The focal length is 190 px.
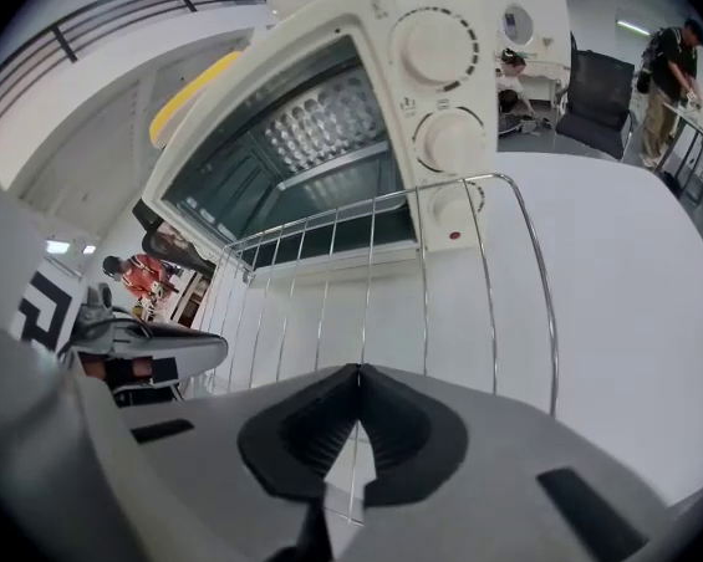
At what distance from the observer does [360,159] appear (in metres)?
0.320

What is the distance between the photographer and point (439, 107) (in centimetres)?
8.6

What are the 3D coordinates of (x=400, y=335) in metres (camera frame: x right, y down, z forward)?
(0.057, 0.064, 0.212)

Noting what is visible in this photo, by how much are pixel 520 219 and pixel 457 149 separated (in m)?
0.210

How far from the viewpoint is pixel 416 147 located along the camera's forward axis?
116mm

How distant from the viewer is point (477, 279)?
8.20 inches

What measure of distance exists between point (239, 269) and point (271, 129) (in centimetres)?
30.4

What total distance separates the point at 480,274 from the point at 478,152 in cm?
15.5

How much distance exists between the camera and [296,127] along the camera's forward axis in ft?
1.012

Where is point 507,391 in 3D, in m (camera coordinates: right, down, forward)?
(0.158, 0.115, 0.143)

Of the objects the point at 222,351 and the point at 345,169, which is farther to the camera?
the point at 345,169

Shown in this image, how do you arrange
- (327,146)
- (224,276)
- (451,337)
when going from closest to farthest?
(451,337) → (327,146) → (224,276)

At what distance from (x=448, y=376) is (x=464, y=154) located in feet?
0.677

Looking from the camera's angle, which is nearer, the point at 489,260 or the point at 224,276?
the point at 489,260

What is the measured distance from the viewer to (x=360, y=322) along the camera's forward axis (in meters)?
0.239

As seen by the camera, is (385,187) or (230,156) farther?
(230,156)

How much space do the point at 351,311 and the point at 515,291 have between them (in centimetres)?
21.0

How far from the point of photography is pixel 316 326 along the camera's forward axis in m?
0.261

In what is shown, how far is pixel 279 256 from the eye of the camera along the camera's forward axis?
34.4cm

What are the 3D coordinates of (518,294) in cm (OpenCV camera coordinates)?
(19.8, 1.8, 17.8)

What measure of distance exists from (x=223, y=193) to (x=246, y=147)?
0.458ft

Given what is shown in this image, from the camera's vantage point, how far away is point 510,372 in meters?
0.149

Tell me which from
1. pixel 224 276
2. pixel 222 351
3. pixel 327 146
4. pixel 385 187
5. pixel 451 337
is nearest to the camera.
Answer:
pixel 222 351
